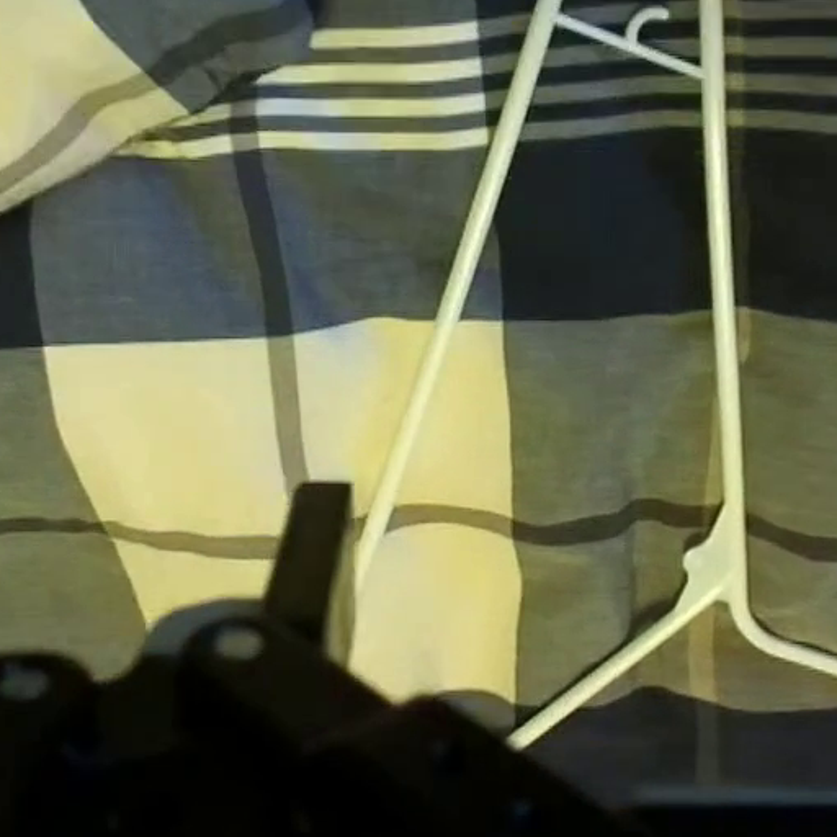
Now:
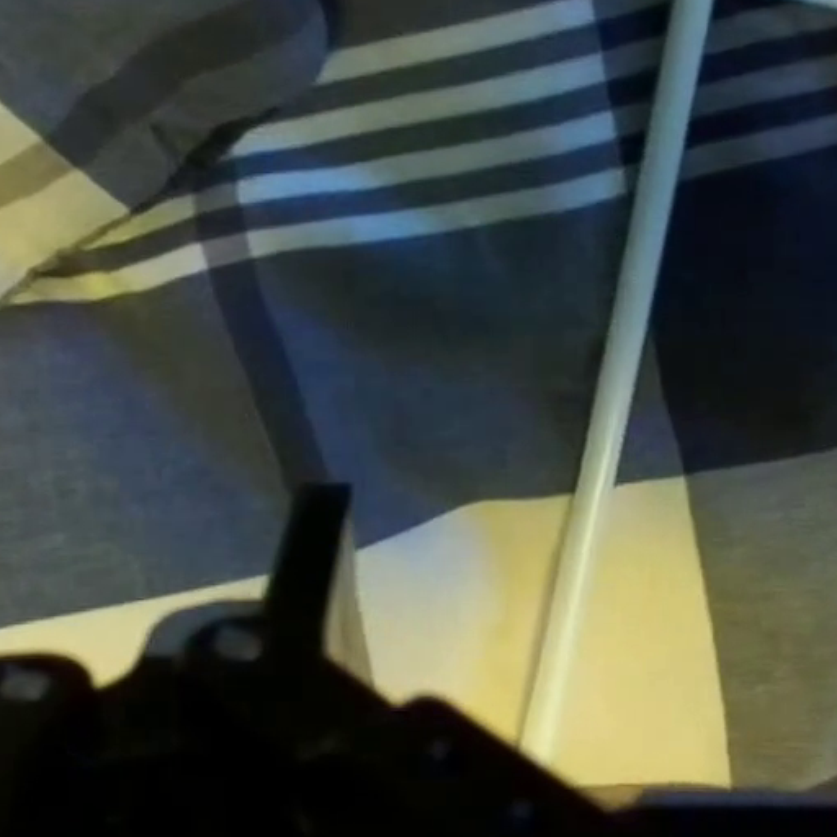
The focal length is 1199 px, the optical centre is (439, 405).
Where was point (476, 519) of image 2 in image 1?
[375, 327]
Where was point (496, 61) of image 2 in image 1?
[416, 54]
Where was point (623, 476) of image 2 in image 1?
[464, 316]
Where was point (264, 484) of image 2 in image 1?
[249, 287]
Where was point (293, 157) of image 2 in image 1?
[291, 90]
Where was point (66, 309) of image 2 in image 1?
[146, 161]
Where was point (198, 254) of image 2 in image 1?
[228, 141]
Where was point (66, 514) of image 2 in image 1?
[132, 284]
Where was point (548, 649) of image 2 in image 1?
[407, 412]
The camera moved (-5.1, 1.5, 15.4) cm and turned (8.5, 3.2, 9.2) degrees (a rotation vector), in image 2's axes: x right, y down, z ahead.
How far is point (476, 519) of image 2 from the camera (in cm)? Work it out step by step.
Match in image 1: (375, 327)
Lens distortion: small
Without the rotation = (375, 327) rotated by (-8.5, -3.2, -9.2) degrees = (310, 521)
Parallax in x = 310 - 476 = -166 px
Pixels from centre = 310 - 439 = -129 px
Depth = (focal length · move right - pixels from centre · move ahead) / parallax = (1199 · (-5.1) - (-129) · 15.4) / (-166) = (-6114.9 - (-1986.6)) / (-166) = -4128.3 / (-166) = 24.9 cm
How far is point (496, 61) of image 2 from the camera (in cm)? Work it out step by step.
Match in image 1: (416, 54)
Lens distortion: small
Without the rotation = (416, 54) rotated by (-8.5, -3.2, -9.2) degrees = (310, 252)
Parallax in y = 252 - 61 = 191 px
Pixels from centre = 252 - 405 = -153 px
Depth = (focal length · move down - pixels from centre · move ahead) / parallax = (1199 · 1.5 - (-153) · 15.4) / 191 = (1798.5 - (-2356.2)) / 191 = 4154.7 / 191 = 21.8 cm
